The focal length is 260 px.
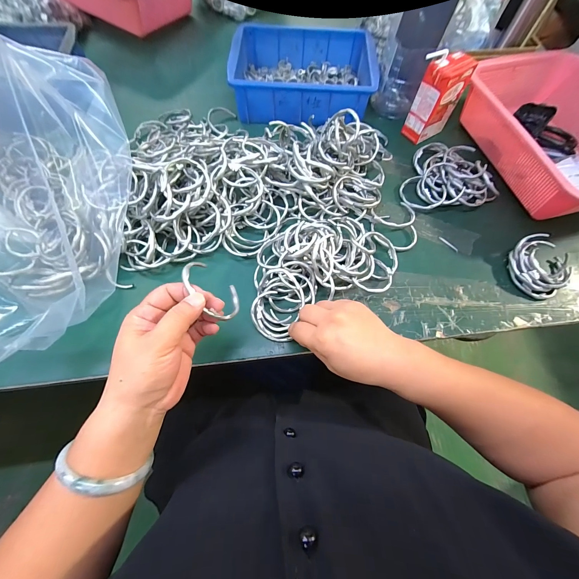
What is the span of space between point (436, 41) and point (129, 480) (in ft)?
2.20

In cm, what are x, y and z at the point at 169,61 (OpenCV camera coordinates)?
(-25.1, -47.7, 55.3)

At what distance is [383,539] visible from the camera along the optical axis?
0.489ft

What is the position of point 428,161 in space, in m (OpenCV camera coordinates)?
(0.221, -0.204, 0.422)

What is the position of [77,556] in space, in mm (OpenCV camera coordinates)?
(-154, 195, 193)

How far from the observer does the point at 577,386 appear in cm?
102.7

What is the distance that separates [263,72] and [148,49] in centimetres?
26.6

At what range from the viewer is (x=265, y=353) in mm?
321

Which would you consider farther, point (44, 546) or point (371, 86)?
point (371, 86)

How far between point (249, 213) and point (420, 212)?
0.26m

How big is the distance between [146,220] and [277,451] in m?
0.30

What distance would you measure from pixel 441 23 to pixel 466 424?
1.788 feet

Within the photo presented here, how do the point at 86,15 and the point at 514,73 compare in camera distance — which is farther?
the point at 86,15

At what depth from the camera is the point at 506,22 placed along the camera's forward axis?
0.47m

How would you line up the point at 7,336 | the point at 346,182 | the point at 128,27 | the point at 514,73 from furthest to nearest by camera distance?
the point at 128,27
the point at 514,73
the point at 346,182
the point at 7,336

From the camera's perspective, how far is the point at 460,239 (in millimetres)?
392

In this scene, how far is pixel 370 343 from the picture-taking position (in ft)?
0.80

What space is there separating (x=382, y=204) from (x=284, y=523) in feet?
1.32

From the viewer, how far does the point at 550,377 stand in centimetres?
100.9

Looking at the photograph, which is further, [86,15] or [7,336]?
[86,15]

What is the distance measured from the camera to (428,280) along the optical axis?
0.36 m

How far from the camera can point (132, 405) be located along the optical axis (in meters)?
0.20

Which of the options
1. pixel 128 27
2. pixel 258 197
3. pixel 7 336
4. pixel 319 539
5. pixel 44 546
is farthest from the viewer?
pixel 128 27
